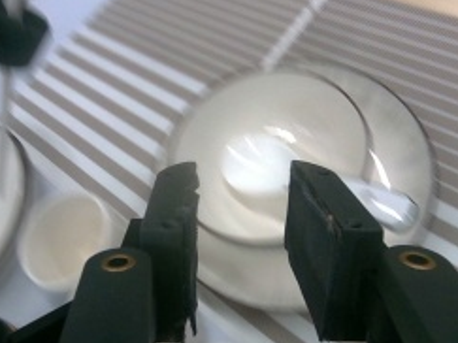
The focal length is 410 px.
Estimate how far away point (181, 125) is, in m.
0.259
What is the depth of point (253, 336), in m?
0.256
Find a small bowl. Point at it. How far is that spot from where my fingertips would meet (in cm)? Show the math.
Where the fingertips would meet: at (237, 190), depth ≈ 11.2 cm
Small bowl: at (76, 227), depth ≈ 27.5 cm
Ahead = object depth - fingertip depth = 27.5 - 11.2 = 16.3 cm
Right of the fingertips ≈ -9.5 cm
Down from the fingertips ≈ 3.4 cm
Total distance = sqrt(ahead^2 + right^2 + down^2) = sqrt(16.3^2 + (-9.5)^2 + 3.4^2) = 19.2 cm
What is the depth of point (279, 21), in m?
0.375
